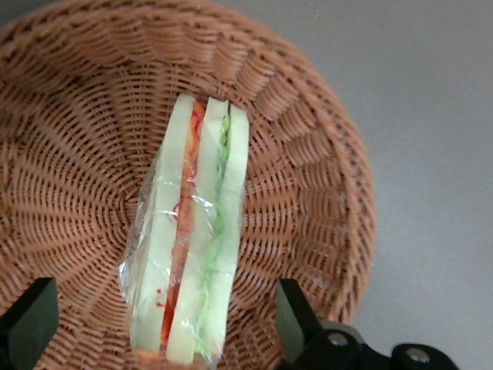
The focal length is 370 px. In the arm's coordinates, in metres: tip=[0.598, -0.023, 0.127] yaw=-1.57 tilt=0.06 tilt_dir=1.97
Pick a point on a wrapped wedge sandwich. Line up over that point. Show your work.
Wrapped wedge sandwich: pixel (187, 236)
Going straight down, the gripper lands at: (176, 255)
Error right in the image ≈ 0.005 m
Error up in the image ≈ 0.008 m
Image right, in the arm's axes = (cos(yaw), sin(yaw)) = (cos(-1.57), sin(-1.57)) = (0.001, -1.000)
Image up, in the arm's axes = (-sin(yaw), cos(yaw)) = (1.000, 0.001)
Move = error right × image right + error up × image up = 0.005 × (0.001, -1.000) + 0.008 × (1.000, 0.001) = (0.008, -0.005) m
New position = tip + move = (0.598, -0.023) + (0.008, -0.005) = (0.606, -0.028) m
Length of the move = √(0.008² + (-0.005)²) = 0.009 m
Lined up already (within 0.02 m)? 0.009 < 0.02, so yes
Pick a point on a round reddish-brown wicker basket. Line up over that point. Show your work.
Round reddish-brown wicker basket: pixel (23, 170)
Going straight down, the gripper lands at: (176, 255)
Error right in the image ≈ -0.123 m
Error up in the image ≈ 0.027 m
Image right, in the arm's axes = (cos(yaw), sin(yaw)) = (cos(-1.57), sin(-1.57)) = (0.001, -1.000)
Image up, in the arm's axes = (-sin(yaw), cos(yaw)) = (1.000, 0.001)
Move = error right × image right + error up × image up = -0.123 × (0.001, -1.000) + 0.027 × (1.000, 0.001) = (0.027, 0.123) m
New position = tip + move = (0.598, -0.023) + (0.027, 0.123) = (0.625, 0.100) m
Length of the move = √(0.027² + 0.123²) = 0.126 m
Lined up already (within 0.02 m)? 0.126 ≥ 0.02, so no
